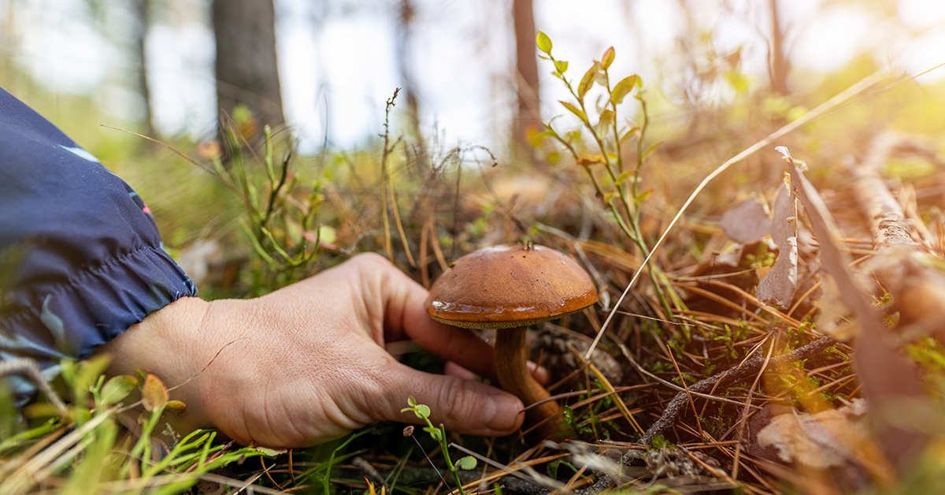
Taking depth into account, what's the distance between the mushroom near (x=512, y=310) and the spot at pixel (x=69, y=309)? Tell me briefly.
approx 15.1 centimetres

Checking: how far is the spot at pixel (x=98, y=237) from the spot at pixel (x=109, y=362)? Tell me briefly.
Roughly 4.7 centimetres.

From the camera, how far is the spot at pixel (x=98, y=237)? Answer in a sentence.
The depth is 16.7 centimetres.

What's the distance from my viewpoint to the mushroom near (x=512, y=310)? Tell me briefly.
Maybe 17.2 centimetres.

The spot at pixel (x=69, y=309) is how far from the camera? Answer in a sentence.
It's roughly 15.9 centimetres from the lens.

i need the depth for the spot at pixel (x=67, y=280)
Tell me briefly.
About 16.0 centimetres from the camera.

please estimate depth for the spot at pixel (x=109, y=362)
Tell me briefly.
Roughly 17.4 centimetres from the viewpoint.

